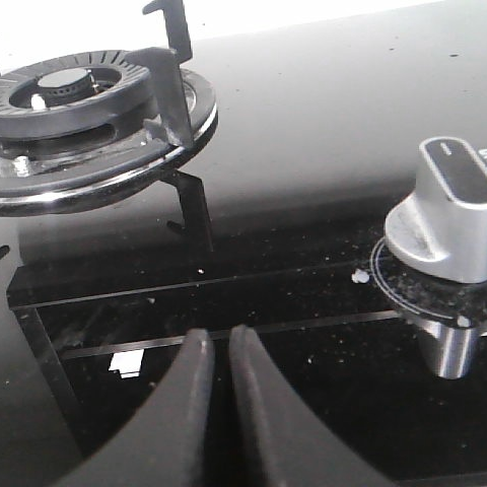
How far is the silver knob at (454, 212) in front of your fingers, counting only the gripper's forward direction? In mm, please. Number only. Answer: 42
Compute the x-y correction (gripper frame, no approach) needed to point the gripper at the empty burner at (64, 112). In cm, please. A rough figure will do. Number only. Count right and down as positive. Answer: (-9, -3)
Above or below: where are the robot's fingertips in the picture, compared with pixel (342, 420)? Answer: above
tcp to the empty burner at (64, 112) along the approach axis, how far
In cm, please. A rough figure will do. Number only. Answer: 19
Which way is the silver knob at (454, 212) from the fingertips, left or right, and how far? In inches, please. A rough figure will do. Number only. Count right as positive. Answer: 3
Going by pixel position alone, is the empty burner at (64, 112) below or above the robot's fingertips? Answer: above
